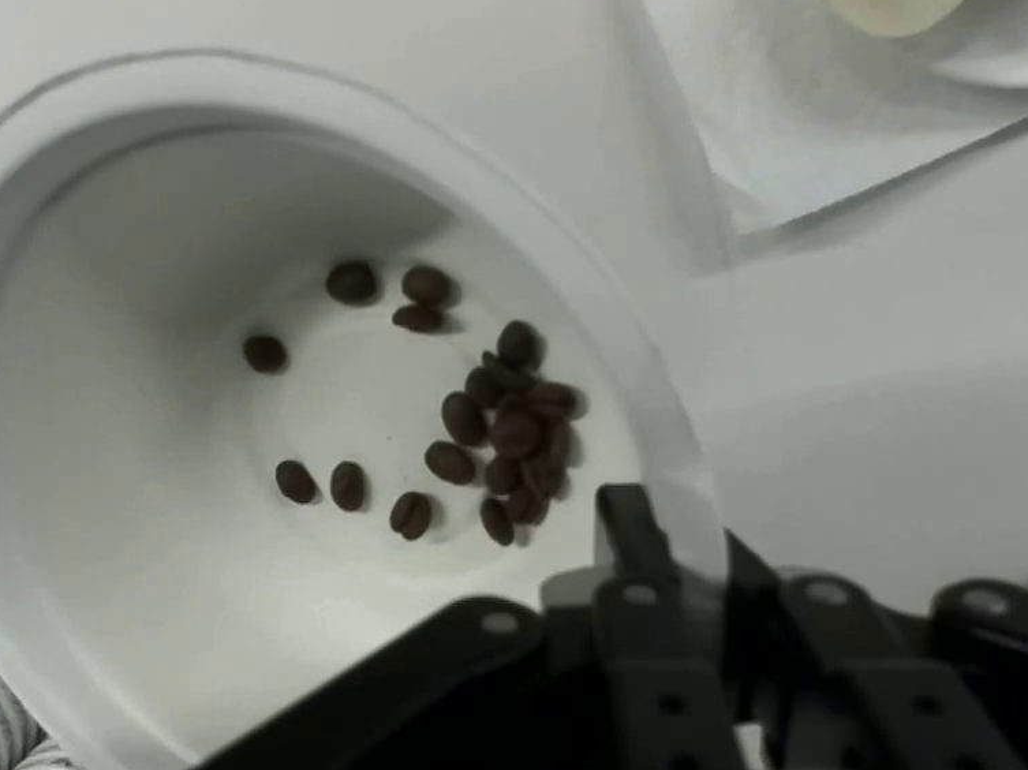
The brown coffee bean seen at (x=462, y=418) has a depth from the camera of 21 cm.
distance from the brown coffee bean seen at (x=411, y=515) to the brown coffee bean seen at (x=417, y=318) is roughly 5 cm
